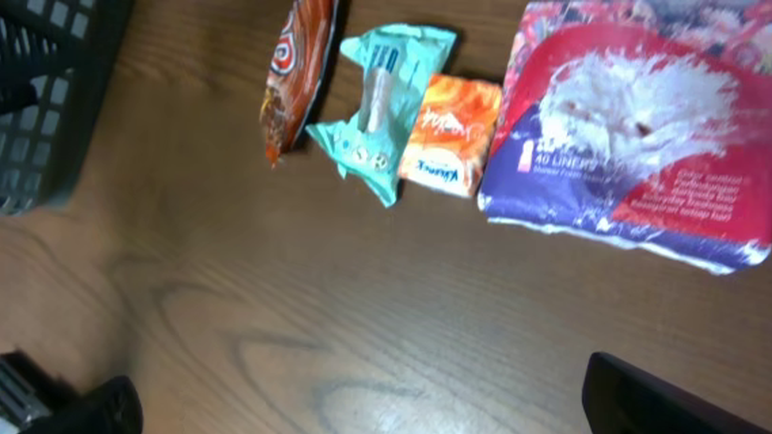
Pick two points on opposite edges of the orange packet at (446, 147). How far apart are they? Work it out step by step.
Real span ≈ 7.2 cm
Endpoints: (436, 188), (464, 79)
Span in pixels = √((464 - 436)² + (188 - 79)²) = 113 px
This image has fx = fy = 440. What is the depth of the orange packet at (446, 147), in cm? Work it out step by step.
Distance from the camera = focal length × real span / span in pixels = 440 × 7.2 / 113 = 28.0 cm
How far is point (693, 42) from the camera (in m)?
0.200
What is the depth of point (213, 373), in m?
0.406
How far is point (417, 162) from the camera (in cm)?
28.5
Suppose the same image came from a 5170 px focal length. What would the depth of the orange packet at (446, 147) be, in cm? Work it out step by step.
Distance from the camera = focal length × real span / span in pixels = 5170 × 7.2 / 113 = 329.4 cm
